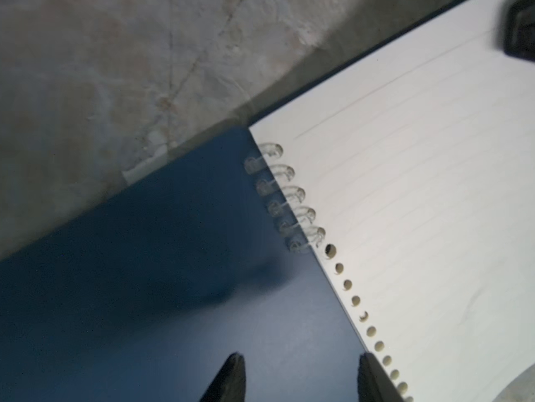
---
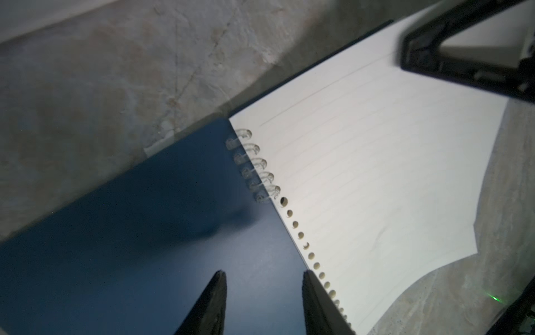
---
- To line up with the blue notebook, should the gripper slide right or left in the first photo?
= left
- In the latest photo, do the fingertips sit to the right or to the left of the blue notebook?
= right
